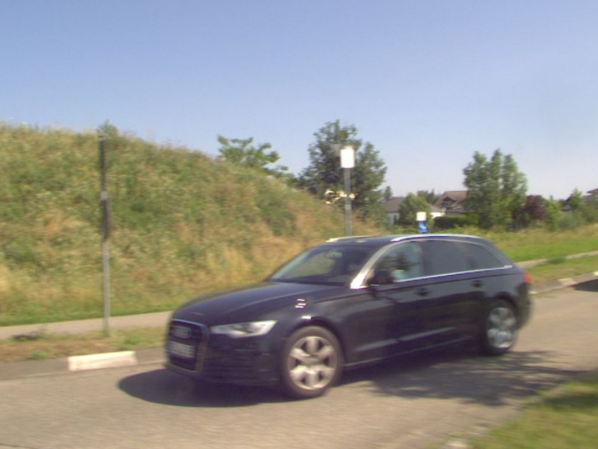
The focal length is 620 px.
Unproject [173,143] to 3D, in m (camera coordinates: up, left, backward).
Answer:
(2.64, 4.28, -20.98)

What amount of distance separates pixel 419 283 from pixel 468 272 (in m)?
0.93

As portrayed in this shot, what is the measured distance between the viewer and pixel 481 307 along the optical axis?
7.22m

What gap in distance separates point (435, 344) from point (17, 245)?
1112cm

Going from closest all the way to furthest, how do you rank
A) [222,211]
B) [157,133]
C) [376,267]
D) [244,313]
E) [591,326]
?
[244,313], [376,267], [591,326], [222,211], [157,133]

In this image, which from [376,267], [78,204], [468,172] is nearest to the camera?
[376,267]

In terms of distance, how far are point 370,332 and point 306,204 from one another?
50.9ft

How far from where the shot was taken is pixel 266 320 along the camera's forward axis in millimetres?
5568

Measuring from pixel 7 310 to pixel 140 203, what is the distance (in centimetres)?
604

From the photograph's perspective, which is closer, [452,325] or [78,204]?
[452,325]

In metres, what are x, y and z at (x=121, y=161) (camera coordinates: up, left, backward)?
(1.85, 5.45, -18.91)

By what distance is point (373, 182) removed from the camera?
33.8m

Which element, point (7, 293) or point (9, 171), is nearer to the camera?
point (7, 293)

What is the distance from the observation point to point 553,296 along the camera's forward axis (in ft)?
45.6

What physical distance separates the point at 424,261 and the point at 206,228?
36.6 ft

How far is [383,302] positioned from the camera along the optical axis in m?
6.24

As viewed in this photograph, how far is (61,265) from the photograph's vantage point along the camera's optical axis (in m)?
14.0

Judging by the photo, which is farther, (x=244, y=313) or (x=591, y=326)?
(x=591, y=326)

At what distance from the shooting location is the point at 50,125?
1948 cm

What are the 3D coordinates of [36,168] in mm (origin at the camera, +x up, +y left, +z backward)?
(1515, 7404, -17331)

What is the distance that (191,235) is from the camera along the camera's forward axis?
1672 centimetres

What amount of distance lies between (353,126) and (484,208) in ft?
39.2

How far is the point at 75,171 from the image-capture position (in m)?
17.7
